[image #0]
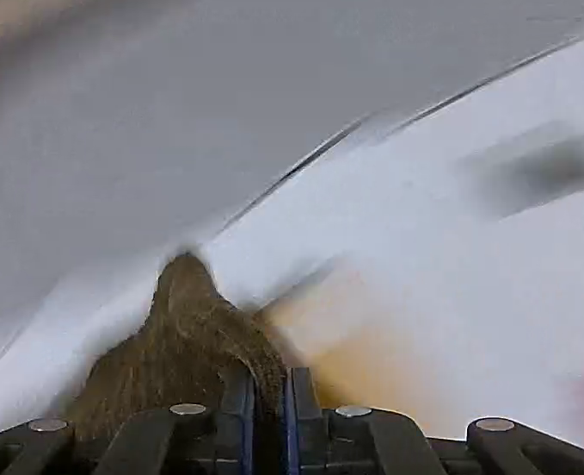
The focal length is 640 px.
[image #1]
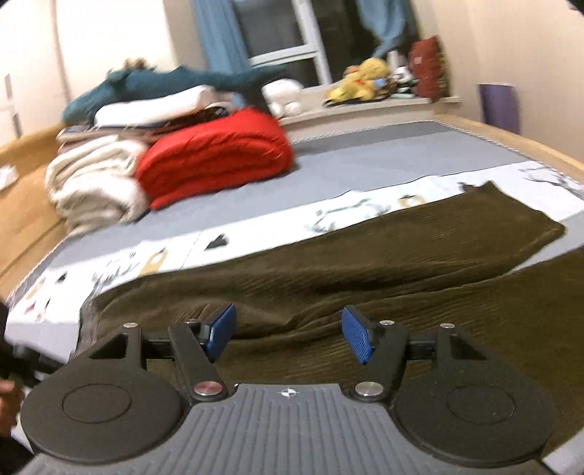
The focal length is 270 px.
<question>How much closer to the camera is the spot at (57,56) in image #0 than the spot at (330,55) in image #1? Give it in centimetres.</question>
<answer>109.1 cm</answer>
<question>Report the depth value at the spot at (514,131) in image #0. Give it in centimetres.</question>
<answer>About 37.6 cm</answer>
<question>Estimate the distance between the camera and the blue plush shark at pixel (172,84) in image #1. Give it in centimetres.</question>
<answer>About 93.6 cm</answer>
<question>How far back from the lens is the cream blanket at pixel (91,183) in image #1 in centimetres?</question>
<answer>About 90.8 cm</answer>
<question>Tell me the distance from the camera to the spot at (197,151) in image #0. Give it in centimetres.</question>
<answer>About 47.3 cm</answer>
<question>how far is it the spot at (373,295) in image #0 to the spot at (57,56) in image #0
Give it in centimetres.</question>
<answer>About 61.4 cm</answer>
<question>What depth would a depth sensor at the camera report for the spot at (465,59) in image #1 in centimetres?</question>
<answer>About 103.8 cm</answer>
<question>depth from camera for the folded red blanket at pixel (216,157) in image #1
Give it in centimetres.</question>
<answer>About 88.9 cm</answer>
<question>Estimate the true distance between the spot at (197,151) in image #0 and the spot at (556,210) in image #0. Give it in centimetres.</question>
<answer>About 26.5 cm</answer>
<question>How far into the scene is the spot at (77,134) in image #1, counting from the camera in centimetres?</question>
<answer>About 87.0 cm</answer>
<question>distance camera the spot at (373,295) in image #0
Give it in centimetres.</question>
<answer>About 31.9 cm</answer>
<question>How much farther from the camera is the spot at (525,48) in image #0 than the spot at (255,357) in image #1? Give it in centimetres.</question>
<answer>13.2 cm</answer>
